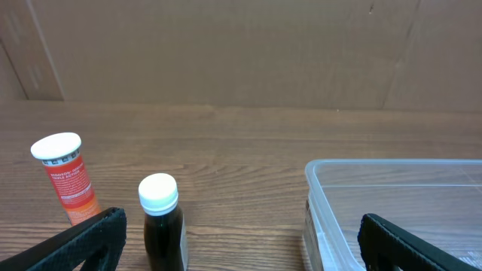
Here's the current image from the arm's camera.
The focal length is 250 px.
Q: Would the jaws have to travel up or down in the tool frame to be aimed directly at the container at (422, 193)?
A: down
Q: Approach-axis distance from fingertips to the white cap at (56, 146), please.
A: approx. 10.4 cm
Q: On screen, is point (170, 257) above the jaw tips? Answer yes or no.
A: no
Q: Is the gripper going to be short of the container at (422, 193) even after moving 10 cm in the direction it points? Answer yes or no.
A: yes
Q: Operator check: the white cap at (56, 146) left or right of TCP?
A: left
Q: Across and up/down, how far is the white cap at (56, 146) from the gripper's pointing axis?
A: 15.2 cm to the left and 2.3 cm down
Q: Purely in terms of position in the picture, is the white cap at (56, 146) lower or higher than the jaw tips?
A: higher
